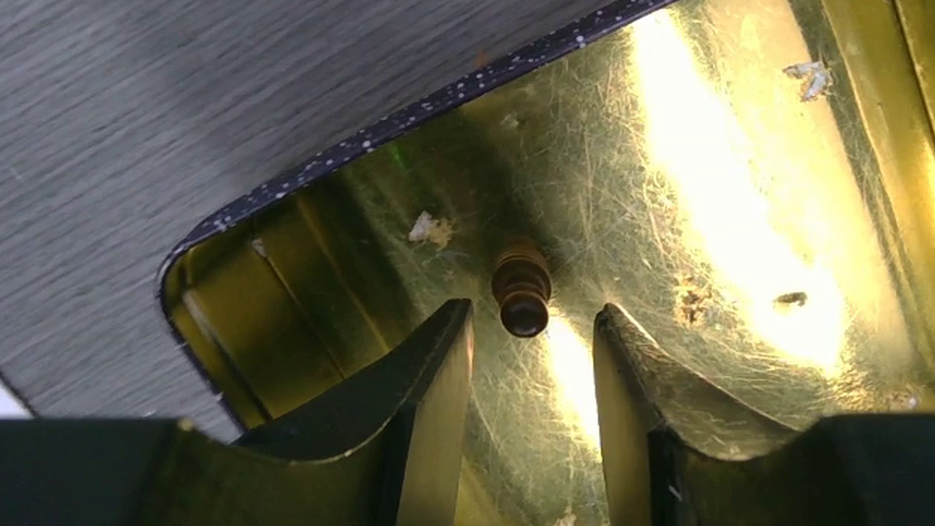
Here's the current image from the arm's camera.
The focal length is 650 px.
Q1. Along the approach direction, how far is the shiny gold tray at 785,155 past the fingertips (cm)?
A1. 4

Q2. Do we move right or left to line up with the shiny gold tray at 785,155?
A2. right

